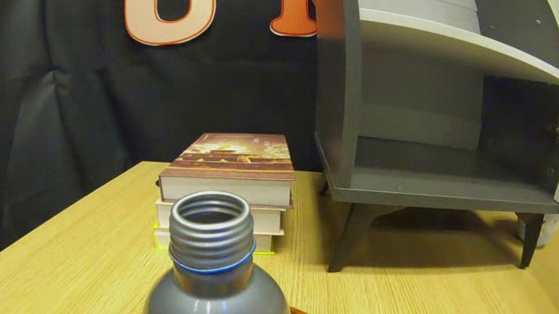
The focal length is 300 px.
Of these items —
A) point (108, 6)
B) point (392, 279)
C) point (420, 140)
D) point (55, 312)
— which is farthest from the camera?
point (108, 6)

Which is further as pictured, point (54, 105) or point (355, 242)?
point (54, 105)

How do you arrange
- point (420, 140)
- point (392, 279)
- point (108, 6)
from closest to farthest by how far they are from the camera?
point (392, 279)
point (420, 140)
point (108, 6)

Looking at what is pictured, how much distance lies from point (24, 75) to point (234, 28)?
0.625 m

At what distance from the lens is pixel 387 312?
11.27 inches

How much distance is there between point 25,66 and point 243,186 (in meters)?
0.787

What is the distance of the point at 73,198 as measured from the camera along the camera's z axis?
0.755m

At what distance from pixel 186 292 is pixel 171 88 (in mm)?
765

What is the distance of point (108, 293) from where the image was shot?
0.274 meters

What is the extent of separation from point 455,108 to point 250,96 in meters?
0.500

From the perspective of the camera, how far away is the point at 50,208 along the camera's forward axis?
2.182ft

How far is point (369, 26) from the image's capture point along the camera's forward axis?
311 mm

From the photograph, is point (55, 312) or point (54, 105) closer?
point (55, 312)

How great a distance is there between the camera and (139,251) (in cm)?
37.2

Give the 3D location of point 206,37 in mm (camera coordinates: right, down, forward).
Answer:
(-175, -362, 693)

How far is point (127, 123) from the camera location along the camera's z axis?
0.810 meters

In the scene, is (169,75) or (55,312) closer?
(55,312)

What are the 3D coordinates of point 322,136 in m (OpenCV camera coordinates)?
(0.071, -0.037, 0.468)

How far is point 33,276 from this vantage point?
261 millimetres

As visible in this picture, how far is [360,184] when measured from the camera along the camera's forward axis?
1.107 ft

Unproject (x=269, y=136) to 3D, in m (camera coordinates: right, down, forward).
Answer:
(-0.021, -0.049, 0.601)

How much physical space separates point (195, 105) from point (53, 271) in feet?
1.957

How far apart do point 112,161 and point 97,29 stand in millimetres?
513
